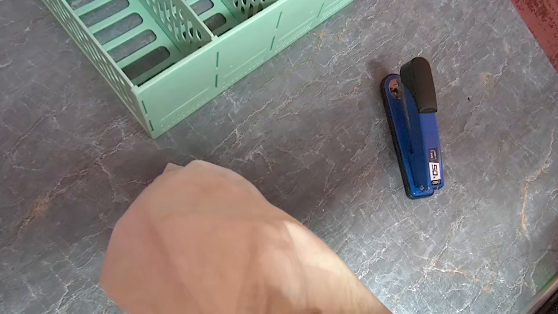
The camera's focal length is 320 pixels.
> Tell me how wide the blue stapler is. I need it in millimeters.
55 mm
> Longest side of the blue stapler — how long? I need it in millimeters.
150 mm
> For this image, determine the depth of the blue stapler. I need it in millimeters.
380 mm
